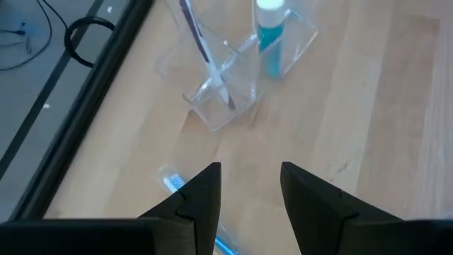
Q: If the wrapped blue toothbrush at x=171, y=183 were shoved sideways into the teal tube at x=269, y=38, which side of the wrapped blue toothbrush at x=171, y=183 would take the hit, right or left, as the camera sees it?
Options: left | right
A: right
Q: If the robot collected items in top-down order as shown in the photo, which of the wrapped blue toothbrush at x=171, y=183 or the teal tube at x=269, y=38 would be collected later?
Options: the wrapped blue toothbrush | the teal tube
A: the wrapped blue toothbrush
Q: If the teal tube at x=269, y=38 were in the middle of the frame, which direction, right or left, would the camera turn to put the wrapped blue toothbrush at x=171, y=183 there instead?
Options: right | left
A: left
